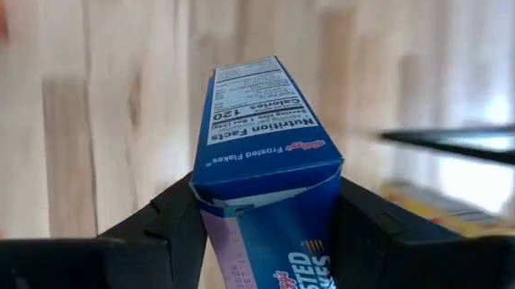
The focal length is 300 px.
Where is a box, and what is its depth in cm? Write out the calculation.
Pixel: (267, 179)
Endpoints: (194, 168), (339, 179)
Apparent size = √((339 − 194)² + (179 − 168)²) = 145 px
True size ≈ 3.8 cm
Distance = focal length × true size / apparent size = 300 × 3.8 / 145 = 7.9 cm
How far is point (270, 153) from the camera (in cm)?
7.9
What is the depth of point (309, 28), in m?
0.300
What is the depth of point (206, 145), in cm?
8.9
